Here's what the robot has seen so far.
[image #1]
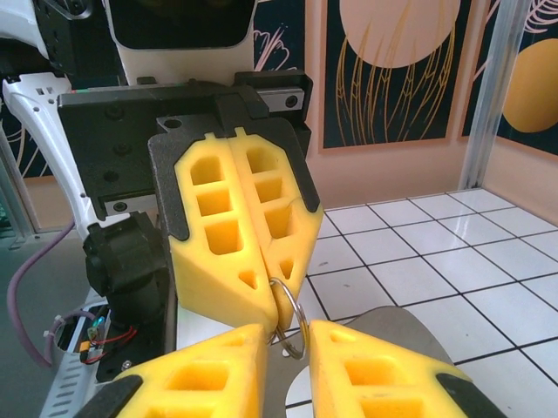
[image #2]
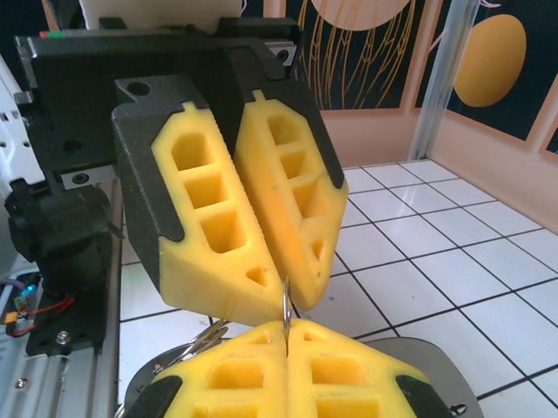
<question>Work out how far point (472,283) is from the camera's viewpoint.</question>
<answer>The camera is 47.8 centimetres from point (472,283).</answer>
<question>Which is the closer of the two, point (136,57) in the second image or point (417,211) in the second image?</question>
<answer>Going with point (136,57) in the second image.</answer>
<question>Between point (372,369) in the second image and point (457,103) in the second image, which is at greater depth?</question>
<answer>Probably point (457,103) in the second image.</answer>
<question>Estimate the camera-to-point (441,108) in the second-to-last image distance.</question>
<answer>It's about 78.4 centimetres away.</answer>
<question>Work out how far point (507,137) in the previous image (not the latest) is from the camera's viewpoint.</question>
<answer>It's about 77.7 centimetres away.</answer>
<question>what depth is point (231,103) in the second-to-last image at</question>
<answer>Somewhere near 13.0 centimetres.</answer>
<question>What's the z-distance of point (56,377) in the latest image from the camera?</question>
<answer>Approximately 32.9 centimetres.</answer>
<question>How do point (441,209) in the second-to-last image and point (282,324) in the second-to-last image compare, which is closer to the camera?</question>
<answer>The nearer one is point (282,324) in the second-to-last image.</answer>
